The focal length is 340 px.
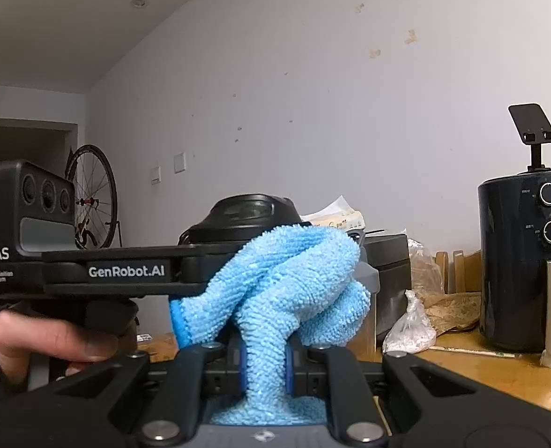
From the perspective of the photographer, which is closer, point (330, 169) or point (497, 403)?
point (497, 403)

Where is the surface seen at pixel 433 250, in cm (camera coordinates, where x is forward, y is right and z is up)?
(95.2, 46.5, -7.2)

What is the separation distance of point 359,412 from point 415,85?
3.619ft

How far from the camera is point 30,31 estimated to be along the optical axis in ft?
4.959

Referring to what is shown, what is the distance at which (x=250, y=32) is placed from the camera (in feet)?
4.516

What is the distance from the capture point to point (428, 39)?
3.026 feet

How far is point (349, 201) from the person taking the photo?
112.8 centimetres

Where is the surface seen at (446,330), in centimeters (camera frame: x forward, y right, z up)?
(63.5, 35.6, -21.3)

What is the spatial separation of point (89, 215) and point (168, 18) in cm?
138.8

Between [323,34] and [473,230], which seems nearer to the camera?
[473,230]

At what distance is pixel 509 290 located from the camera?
0.465 metres

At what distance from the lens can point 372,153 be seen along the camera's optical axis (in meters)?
1.073

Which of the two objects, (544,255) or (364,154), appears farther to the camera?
(364,154)

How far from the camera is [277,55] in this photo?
1.291m

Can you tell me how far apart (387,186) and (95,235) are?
6.466 ft

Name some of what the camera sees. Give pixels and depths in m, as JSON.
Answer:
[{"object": "wooden table", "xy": [518, 377], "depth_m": 0.369}, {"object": "container lid", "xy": [250, 215], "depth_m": 0.186}, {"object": "dark air fryer", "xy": [545, 267], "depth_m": 0.412}, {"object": "bunched blue microfibre cloth", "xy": [287, 276], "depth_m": 0.112}]

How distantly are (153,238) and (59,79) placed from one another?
1588mm

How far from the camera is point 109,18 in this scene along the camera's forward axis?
1.659 meters
